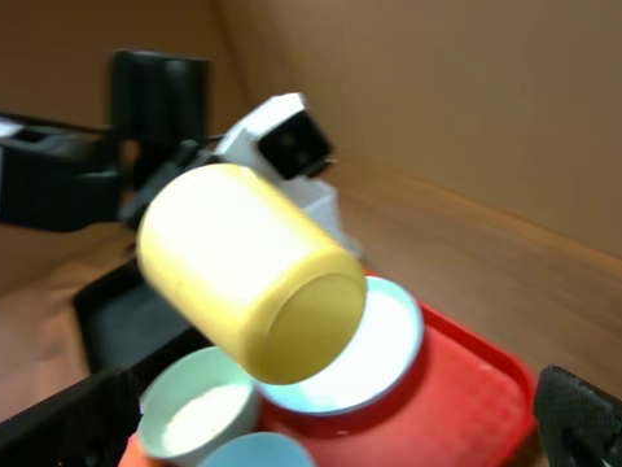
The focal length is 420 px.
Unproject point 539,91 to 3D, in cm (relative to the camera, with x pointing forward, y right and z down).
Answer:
(42.1, 23.9, -14.8)

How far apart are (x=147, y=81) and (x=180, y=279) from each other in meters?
0.18

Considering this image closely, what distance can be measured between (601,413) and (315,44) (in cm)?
80.9

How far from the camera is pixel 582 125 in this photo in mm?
396

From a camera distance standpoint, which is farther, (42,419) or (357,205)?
(357,205)

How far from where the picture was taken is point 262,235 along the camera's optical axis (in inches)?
6.76

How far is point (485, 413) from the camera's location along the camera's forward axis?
345 mm

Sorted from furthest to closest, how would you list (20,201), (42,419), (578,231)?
(578,231)
(20,201)
(42,419)

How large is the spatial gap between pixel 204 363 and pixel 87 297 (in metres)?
0.35

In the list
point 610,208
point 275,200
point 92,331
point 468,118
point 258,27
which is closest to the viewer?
point 275,200

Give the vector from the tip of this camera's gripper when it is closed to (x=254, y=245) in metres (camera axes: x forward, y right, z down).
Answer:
(0.074, -0.028, -0.030)

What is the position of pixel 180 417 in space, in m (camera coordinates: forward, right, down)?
(0.449, -0.136, 0.192)

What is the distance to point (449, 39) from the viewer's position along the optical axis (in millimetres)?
497

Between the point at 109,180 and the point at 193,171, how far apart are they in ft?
0.39

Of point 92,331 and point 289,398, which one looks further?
point 92,331

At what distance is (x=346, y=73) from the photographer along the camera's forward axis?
738 millimetres

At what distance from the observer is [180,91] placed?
29.3cm

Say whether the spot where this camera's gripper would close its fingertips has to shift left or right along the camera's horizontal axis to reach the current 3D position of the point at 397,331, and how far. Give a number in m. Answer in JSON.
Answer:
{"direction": "right", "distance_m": 0.086}

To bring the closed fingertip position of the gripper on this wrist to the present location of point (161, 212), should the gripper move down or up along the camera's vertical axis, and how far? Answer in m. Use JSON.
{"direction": "up", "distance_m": 0.044}

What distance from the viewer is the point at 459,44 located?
1.598 ft

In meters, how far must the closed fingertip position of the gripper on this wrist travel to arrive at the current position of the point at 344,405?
0.32

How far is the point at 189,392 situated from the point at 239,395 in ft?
0.19

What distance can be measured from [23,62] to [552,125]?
81.5cm

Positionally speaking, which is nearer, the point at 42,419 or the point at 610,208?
the point at 42,419

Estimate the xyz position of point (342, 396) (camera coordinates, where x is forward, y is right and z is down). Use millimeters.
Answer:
(403, 31, 157)

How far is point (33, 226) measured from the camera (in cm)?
28.2

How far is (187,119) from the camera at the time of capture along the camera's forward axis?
298mm
